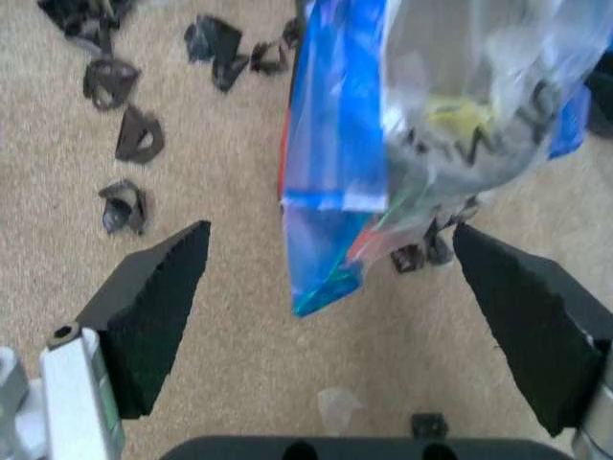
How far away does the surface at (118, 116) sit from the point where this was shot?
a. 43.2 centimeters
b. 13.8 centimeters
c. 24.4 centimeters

a. 43.2 centimeters

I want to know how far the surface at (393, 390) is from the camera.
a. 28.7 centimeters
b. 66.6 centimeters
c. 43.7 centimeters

c. 43.7 centimeters

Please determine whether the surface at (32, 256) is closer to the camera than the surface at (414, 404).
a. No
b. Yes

b. Yes

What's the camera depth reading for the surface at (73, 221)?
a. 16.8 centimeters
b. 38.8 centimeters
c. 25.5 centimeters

b. 38.8 centimeters

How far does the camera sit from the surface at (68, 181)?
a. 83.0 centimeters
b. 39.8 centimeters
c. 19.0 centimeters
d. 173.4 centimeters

b. 39.8 centimeters

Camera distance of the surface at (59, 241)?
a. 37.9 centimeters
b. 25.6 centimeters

a. 37.9 centimeters

